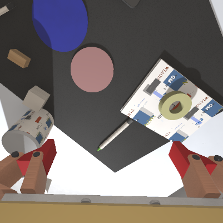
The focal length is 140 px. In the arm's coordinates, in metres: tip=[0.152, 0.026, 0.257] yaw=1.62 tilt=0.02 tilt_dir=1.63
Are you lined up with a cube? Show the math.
Cube: pixel (35, 98)
Spot straight below the gripper: (104, 80)
Gap right in the image ~ -0.149 m
Gap up in the image ~ -0.032 m
Image right, in the arm's axes = (cos(yaw), sin(yaw)) = (cos(1.62), sin(1.62)) = (-0.049, 0.999)
Image up, in the arm's axes = (-sin(yaw), cos(yaw)) = (-0.999, -0.049)
Move = gap right * image right + gap up * image up = -0.149 * (-0.049, 0.999) + (-0.032) * (-0.999, -0.049) = (0.039, -0.147) m
New position = tip + move = (0.152, 0.026) + (0.039, -0.147) = (0.191, -0.121) m
Length of the move = sqrt(0.039**2 + (-0.147)**2) = 0.152 m
Lined up (within 0.02 m)? 0.152 >= 0.02, so no
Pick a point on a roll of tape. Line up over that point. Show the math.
Roll of tape: pixel (179, 109)
Spot straight below the gripper: (104, 80)
Gap right in the image ~ 0.177 m
Gap up in the image ~ -0.063 m
Image right, in the arm's axes = (cos(yaw), sin(yaw)) = (cos(1.62), sin(1.62)) = (-0.049, 0.999)
Image up, in the arm's axes = (-sin(yaw), cos(yaw)) = (-0.999, -0.049)
Move = gap right * image right + gap up * image up = 0.177 * (-0.049, 0.999) + (-0.063) * (-0.999, -0.049) = (0.054, 0.180) m
New position = tip + move = (0.152, 0.026) + (0.054, 0.180) = (0.206, 0.206) m
Length of the move = sqrt(0.054**2 + 0.180**2) = 0.188 m
Lined up before moving (within 0.02 m)? 0.188 >= 0.02, so no
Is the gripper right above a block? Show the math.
Block: pixel (19, 58)
Spot straight below the gripper: (104, 80)
Gap right in the image ~ -0.170 m
Gap up in the image ~ 0.046 m
Image right, in the arm's axes = (cos(yaw), sin(yaw)) = (cos(1.62), sin(1.62)) = (-0.049, 0.999)
Image up, in the arm's axes = (-sin(yaw), cos(yaw)) = (-0.999, -0.049)
Move = gap right * image right + gap up * image up = -0.170 * (-0.049, 0.999) + 0.046 * (-0.999, -0.049) = (-0.038, -0.172) m
New position = tip + move = (0.152, 0.026) + (-0.038, -0.172) = (0.114, -0.146) m
Length of the move = sqrt((-0.038)**2 + (-0.172)**2) = 0.176 m
Lined up (within 0.02 m)? 0.176 >= 0.02, so no
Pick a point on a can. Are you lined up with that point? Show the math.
Can: pixel (28, 132)
Spot straight below the gripper: (104, 80)
Gap right in the image ~ -0.148 m
Gap up in the image ~ -0.074 m
Image right, in the arm's axes = (cos(yaw), sin(yaw)) = (cos(1.62), sin(1.62)) = (-0.049, 0.999)
Image up, in the arm's axes = (-sin(yaw), cos(yaw)) = (-0.999, -0.049)
Move = gap right * image right + gap up * image up = -0.148 * (-0.049, 0.999) + (-0.074) * (-0.999, -0.049) = (0.081, -0.144) m
New position = tip + move = (0.152, 0.026) + (0.081, -0.144) = (0.233, -0.118) m
Length of the move = sqrt(0.081**2 + (-0.144)**2) = 0.165 m
Lined up (within 0.02 m)? 0.165 >= 0.02, so no
